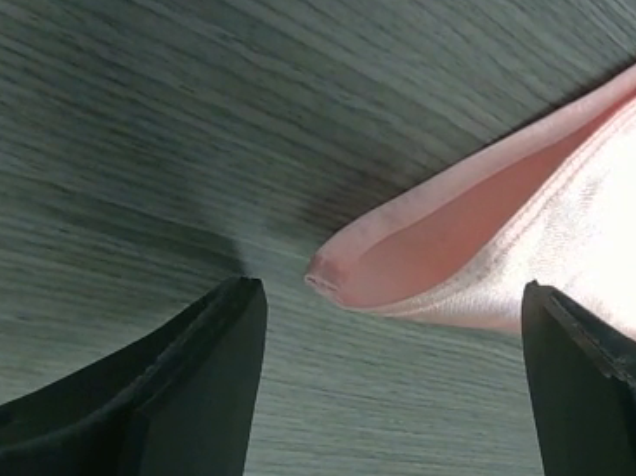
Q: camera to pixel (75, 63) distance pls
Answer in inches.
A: 4.9
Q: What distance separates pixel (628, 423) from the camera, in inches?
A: 3.1
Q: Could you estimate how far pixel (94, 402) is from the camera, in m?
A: 0.087
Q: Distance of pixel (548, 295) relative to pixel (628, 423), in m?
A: 0.052
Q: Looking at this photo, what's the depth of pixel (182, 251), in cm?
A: 14.9
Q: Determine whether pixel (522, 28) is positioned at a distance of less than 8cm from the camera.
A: no
